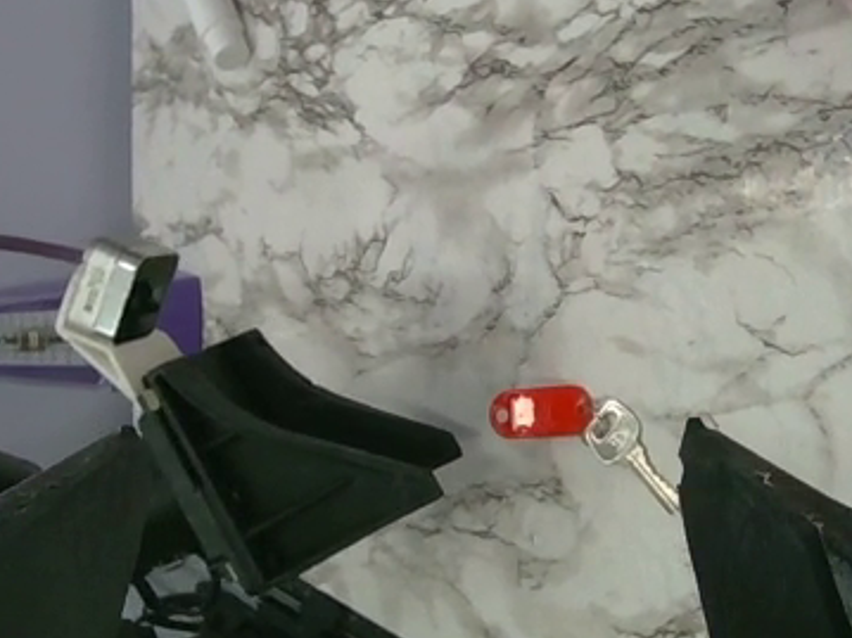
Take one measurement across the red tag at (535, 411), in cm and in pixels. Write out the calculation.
Physical size ~ 4.6 cm
Endpoints: (492, 411), (592, 411)
Size in the image = 592 - 492 = 100 px
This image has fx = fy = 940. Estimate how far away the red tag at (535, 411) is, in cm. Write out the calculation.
Depth = focal length * physical size / size in the image = 940 * 4.6 / 100 = 43.2 cm
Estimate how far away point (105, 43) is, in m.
0.828
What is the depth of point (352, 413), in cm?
44.4
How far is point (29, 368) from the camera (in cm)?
66.9
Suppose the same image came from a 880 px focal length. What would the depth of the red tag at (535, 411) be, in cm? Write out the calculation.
Depth = focal length * physical size / size in the image = 880 * 4.6 / 100 = 40.5 cm
